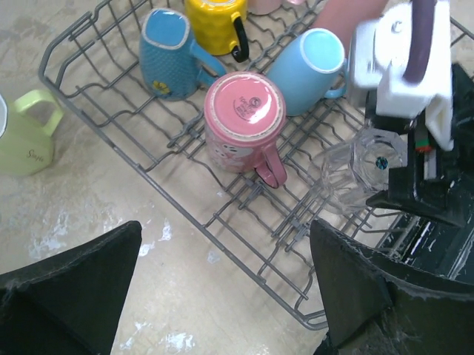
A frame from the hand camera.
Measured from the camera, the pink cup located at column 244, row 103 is 30.0 centimetres away.
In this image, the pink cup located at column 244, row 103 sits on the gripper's right.
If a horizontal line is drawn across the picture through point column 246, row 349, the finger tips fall above it.
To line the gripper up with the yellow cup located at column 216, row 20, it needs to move 2.0 centimetres to the left.
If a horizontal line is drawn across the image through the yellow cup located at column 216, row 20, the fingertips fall below it.
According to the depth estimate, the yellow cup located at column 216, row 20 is 36.7 centimetres from the camera.
